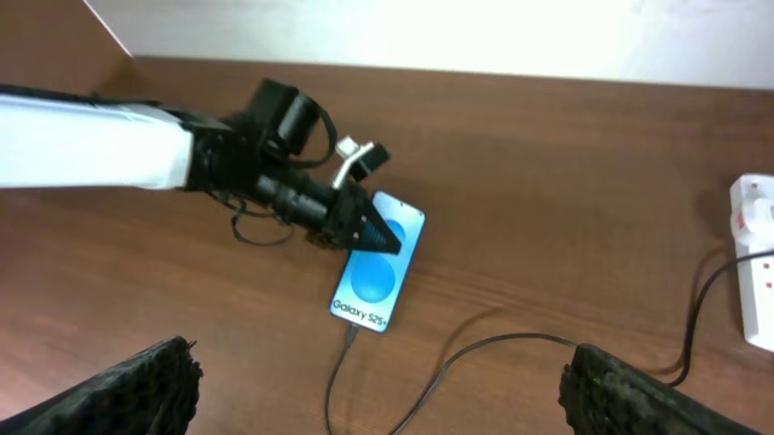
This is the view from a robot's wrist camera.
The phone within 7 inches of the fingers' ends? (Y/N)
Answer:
N
